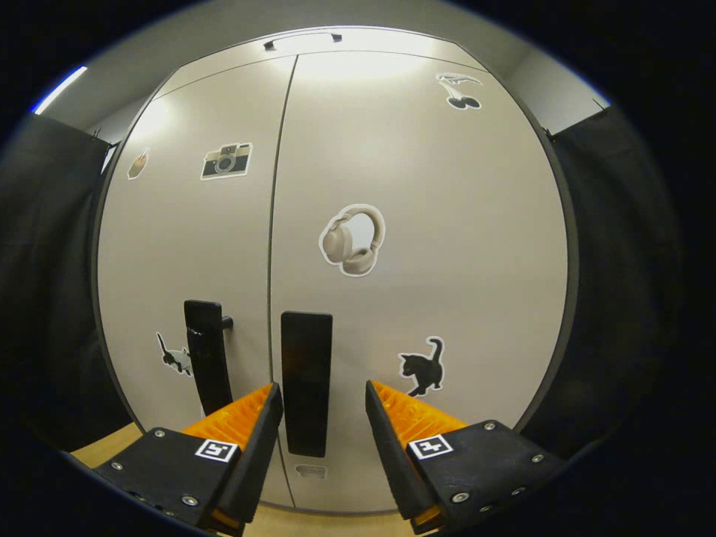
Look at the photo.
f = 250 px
Checking: how far is the point at <456, 307> from the point at <420, 133>? Use cm. No need to be exact. Don't use digits.
seventeen centimetres
is the point at <327, 274> closer than 10 centimetres to the camera
Return a boolean.
false
Does the point at <392, 338> or the point at <409, 412> sit farther from the camera?
the point at <392, 338>
Need depth of the point at <447, 320> from the camera. Use cm. No need to be exact. Don't use digits.
seventeen centimetres
Give an estimate of the distance between the point at <447, 320> and the point at <178, 150>. Use cm. No need to be exact. Don't use digits.
thirty-two centimetres
Camera-to-point at <420, 133> range? Use cm. No need to be exact. Don't use digits.
seventeen centimetres
